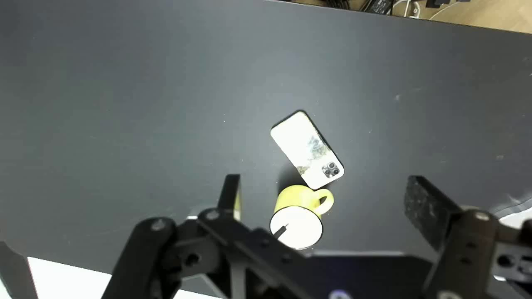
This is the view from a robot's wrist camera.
How wide is the phone located at (296, 136), so I know how far to open the claw (centimetres)? Tell me briefly.
=> Something like 7.3 cm.
At what distance from the camera does the phone located at (296, 136) appear (centimetres)? Tell me briefly.
=> Looks like 55.7 cm.
In the real world, how long is the phone located at (296, 136) (centimetres)? Tell me briefly.
=> About 15.0 cm.
